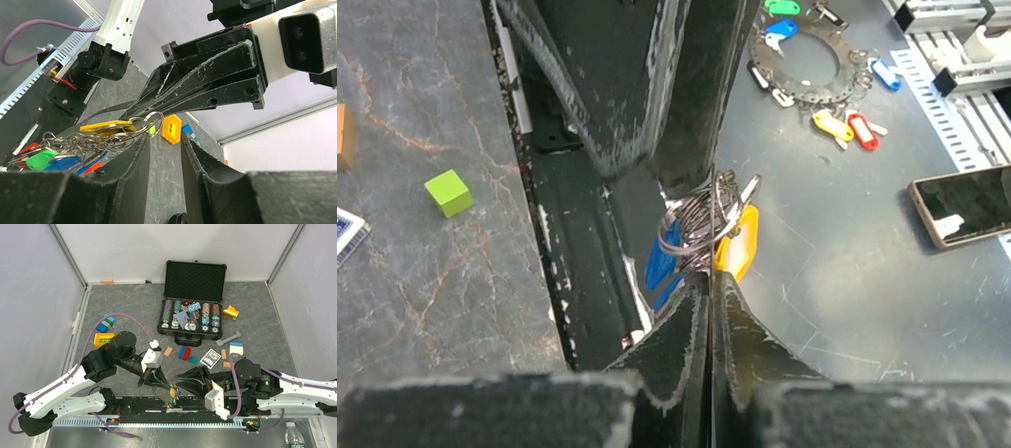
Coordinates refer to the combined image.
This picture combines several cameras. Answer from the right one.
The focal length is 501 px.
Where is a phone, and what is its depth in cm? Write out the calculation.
Location: (977, 204)
Edges: (968, 171), (988, 235)
Apparent size = sqrt((988 - 968)^2 + (235 - 171)^2) = 67 px
Real size: about 7.7 cm
Distance from the camera = focal length * real size / apparent size = 501 * 7.7 / 67 = 57.6 cm
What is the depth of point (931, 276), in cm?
50.7
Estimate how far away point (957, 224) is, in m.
0.529
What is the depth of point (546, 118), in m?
0.471
